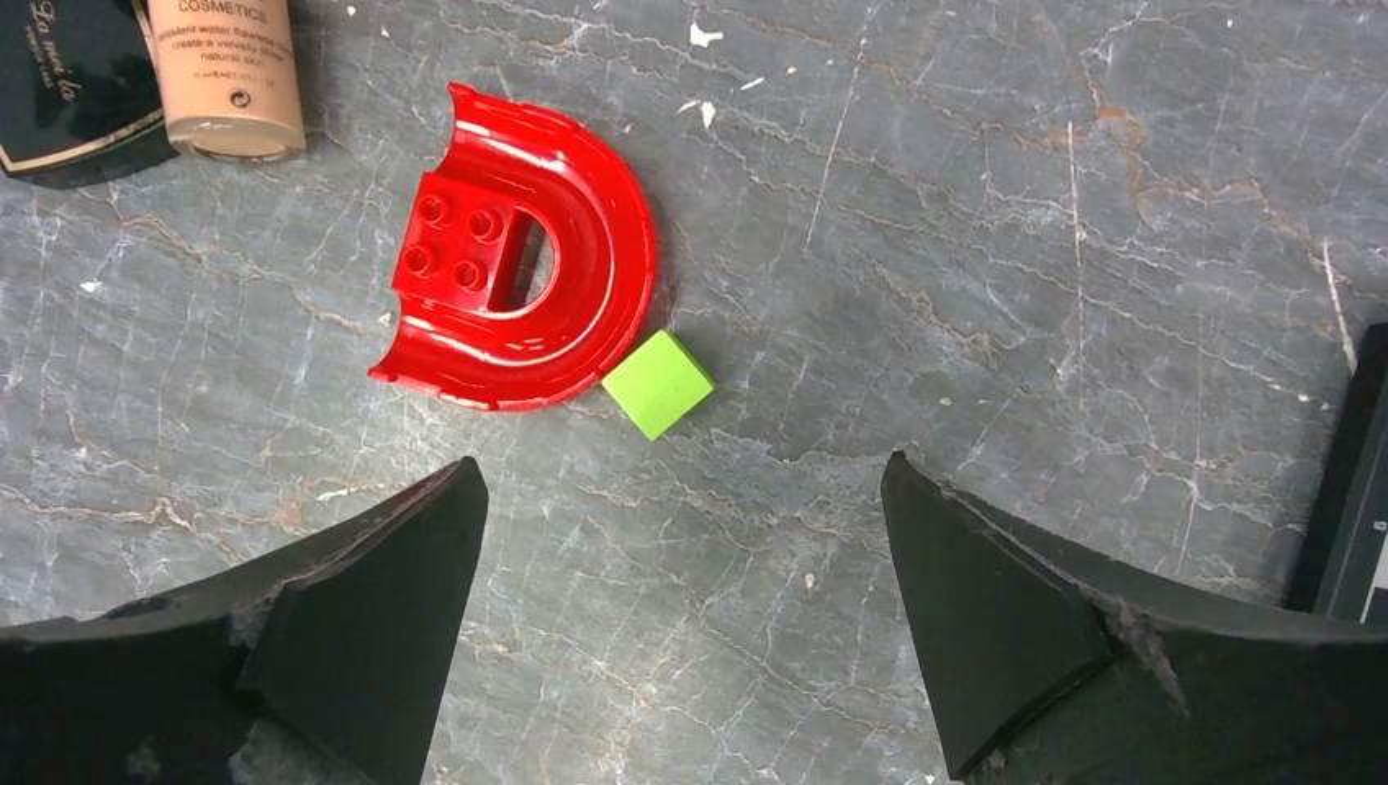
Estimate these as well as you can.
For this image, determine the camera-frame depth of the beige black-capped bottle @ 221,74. 20.5 cm
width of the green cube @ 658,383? 2.6 cm
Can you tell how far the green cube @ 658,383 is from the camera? 21.2 cm
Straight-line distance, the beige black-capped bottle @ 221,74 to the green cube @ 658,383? 15.7 cm
